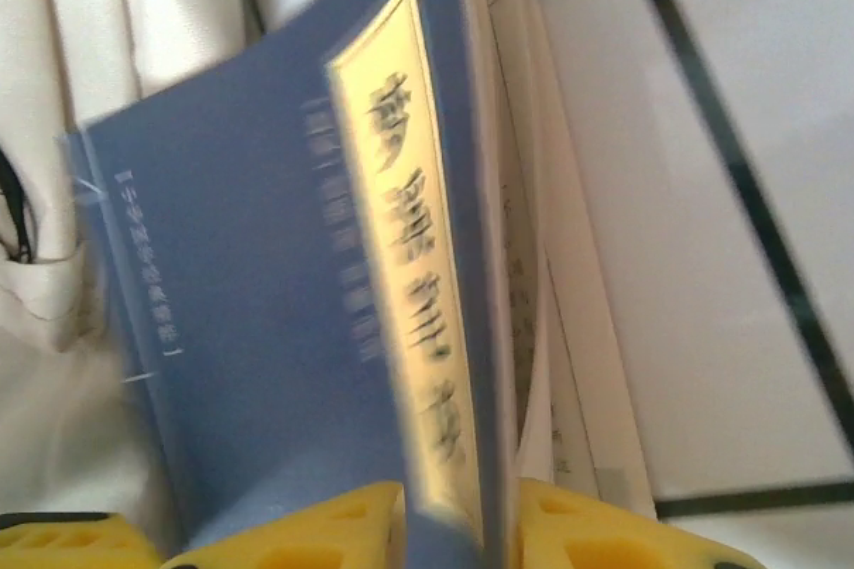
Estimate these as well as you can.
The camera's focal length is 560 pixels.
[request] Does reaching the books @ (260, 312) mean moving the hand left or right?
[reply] Left
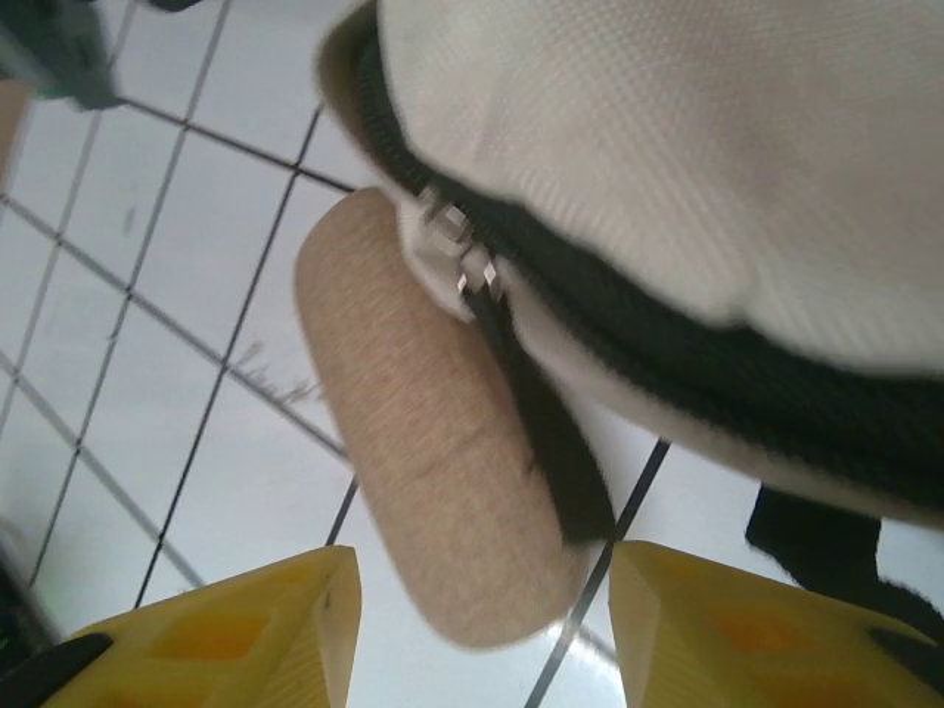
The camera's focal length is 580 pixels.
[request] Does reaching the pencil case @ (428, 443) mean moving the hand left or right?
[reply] Left
